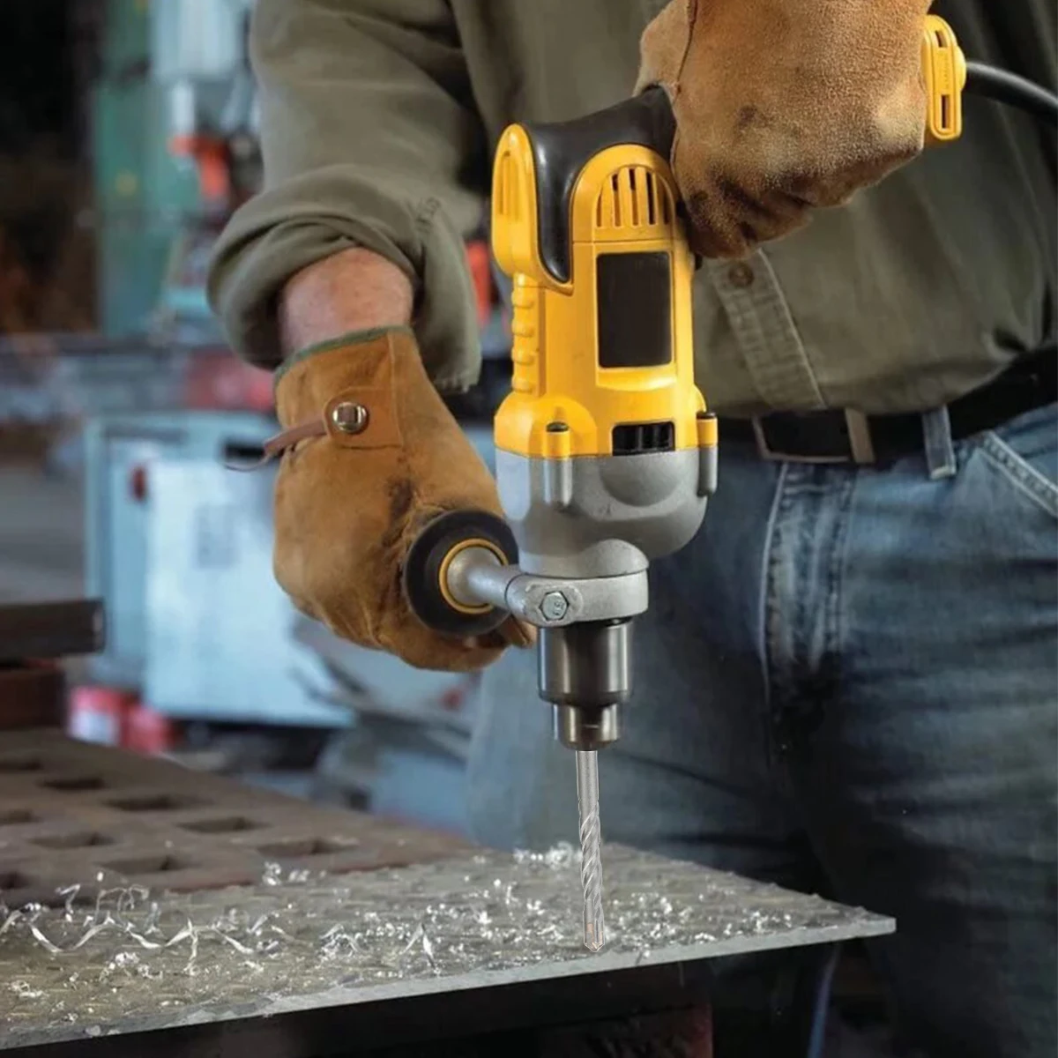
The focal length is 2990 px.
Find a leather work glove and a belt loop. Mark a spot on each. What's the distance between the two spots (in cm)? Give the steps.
Leather work glove: at (371, 493), depth ~ 157.0 cm
Belt loop: at (938, 443), depth ~ 167.3 cm
Gap across the image ~ 31.4 cm
Depth gap = 167.3 - 157.0 = 10.3 cm
Total distance = sqrt(gap across the image**2 + depth gap**2) = sqrt(31.4**2 + 10.3**2) = 33.0 cm
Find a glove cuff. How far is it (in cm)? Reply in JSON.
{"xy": [347, 391], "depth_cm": 159.0}
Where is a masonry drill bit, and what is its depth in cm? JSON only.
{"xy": [591, 847], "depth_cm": 146.7}
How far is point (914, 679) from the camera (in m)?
1.685
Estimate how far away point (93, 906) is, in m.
1.519
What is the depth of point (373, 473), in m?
1.575
